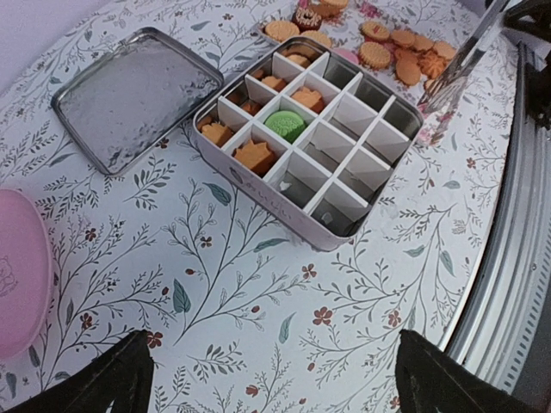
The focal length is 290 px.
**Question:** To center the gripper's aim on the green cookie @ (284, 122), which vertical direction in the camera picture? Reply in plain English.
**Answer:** Up.

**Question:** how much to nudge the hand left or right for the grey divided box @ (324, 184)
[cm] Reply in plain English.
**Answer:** 4.3 centimetres right to line up with the grey divided box @ (324, 184).

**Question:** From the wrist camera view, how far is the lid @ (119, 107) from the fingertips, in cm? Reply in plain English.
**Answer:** approx 33.7 centimetres

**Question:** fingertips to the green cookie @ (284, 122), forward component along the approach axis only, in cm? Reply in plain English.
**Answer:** 22.7 centimetres ahead.

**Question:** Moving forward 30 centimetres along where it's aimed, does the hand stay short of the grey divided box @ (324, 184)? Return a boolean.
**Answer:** False

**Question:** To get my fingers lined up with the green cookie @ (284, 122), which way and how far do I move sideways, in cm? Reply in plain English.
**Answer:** 1.0 centimetres right or so.

